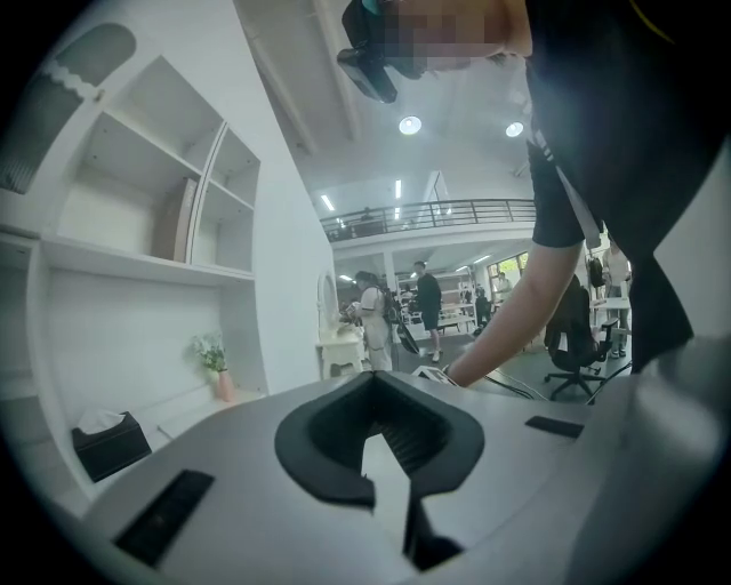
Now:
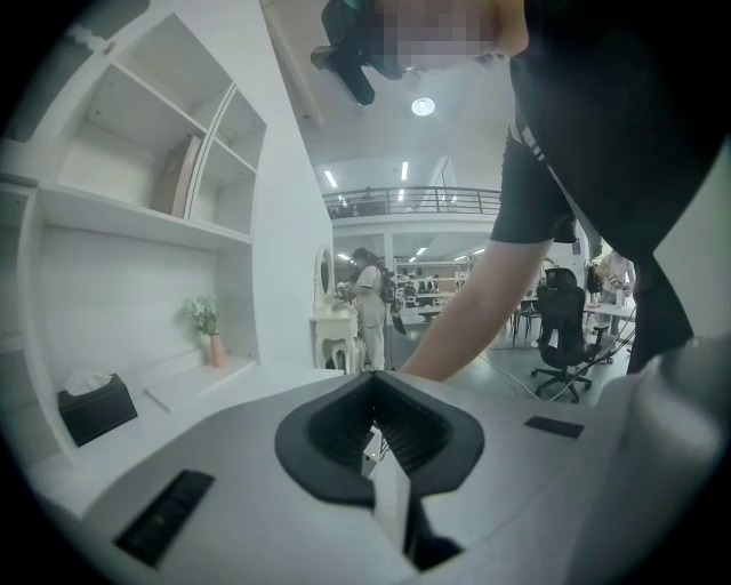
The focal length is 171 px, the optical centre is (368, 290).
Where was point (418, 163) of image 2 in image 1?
[411, 181]
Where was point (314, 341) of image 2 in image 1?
[322, 367]
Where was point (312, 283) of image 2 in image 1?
[316, 310]
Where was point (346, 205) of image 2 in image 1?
[344, 227]
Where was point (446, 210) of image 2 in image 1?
[442, 224]
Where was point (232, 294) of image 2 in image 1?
[238, 329]
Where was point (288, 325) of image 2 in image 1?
[294, 354]
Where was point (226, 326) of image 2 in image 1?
[234, 360]
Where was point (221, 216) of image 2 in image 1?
[222, 254]
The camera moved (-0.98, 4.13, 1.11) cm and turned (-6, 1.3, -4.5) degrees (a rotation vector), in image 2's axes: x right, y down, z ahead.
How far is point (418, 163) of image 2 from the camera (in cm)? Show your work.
In image 1: (411, 181)
Lens distortion: too large to triangulate
Estimated depth ≈ 379.1 cm
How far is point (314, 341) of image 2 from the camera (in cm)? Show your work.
In image 1: (322, 367)
Lens distortion: small
Without the rotation = (322, 367) rotated by (6, -1.3, 4.5) degrees = (315, 343)
Shift in y = 343 - 341 = 2 px, too small to triangulate
Estimated depth ≈ 157.2 cm
